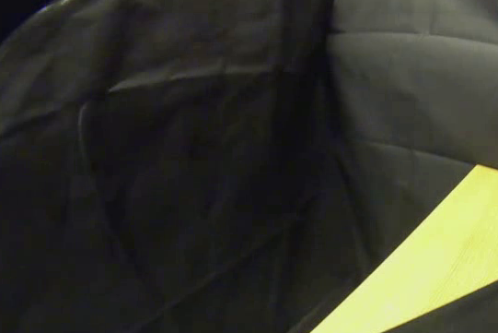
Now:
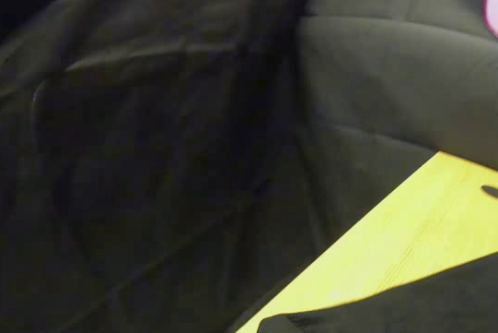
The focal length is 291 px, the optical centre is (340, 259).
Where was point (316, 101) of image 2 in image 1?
[354, 118]
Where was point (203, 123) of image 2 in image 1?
[250, 144]
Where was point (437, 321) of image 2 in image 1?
[489, 329]
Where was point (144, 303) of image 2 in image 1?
[197, 318]
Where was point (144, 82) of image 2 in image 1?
[188, 105]
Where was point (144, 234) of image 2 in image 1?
[197, 252]
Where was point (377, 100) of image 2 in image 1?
[414, 115]
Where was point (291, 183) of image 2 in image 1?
[335, 200]
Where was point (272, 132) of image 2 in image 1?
[314, 151]
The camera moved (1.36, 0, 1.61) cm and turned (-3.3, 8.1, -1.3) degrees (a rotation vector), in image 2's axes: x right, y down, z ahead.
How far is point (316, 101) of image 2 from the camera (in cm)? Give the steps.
Match in image 1: (354, 118)
Lens distortion: too large to triangulate
Depth by eye ≈ 63.2 cm
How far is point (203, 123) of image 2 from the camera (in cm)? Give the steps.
Match in image 1: (250, 144)
Lens distortion: too large to triangulate
Depth by eye ≈ 38.4 cm
